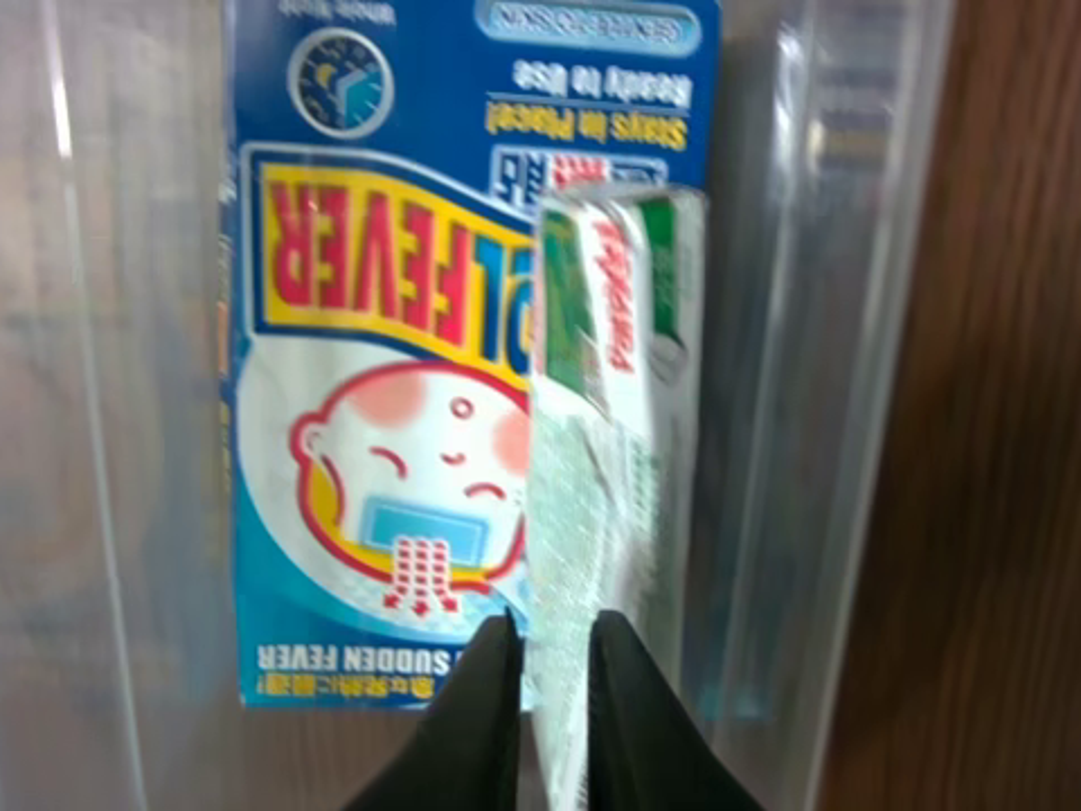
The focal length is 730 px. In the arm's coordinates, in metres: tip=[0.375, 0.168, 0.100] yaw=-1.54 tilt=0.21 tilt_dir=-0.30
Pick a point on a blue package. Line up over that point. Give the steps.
Blue package: pixel (429, 109)
Spot straight below the gripper: (532, 473)
Gap right in the image: about -0.022 m
Gap up in the image: about 0.080 m
Image right, in the arm's axes = (cos(yaw), sin(yaw)) = (cos(-1.54), sin(-1.54)) = (0.031, -1.000)
Image up, in the arm's axes = (-sin(yaw), cos(yaw)) = (1.000, 0.031)
Move = gap right * image right + gap up * image up = -0.022 * (0.031, -1.000) + 0.080 * (1.000, 0.031) = (0.079, 0.024) m
Target = tip + move = (0.375, 0.168) + (0.079, 0.024) = (0.454, 0.192) m
Length of the move = sqrt(0.079^2 + 0.024^2) = 0.083 m
Lined up before the move (within 0.02 m)? 0.083 >= 0.02, so no
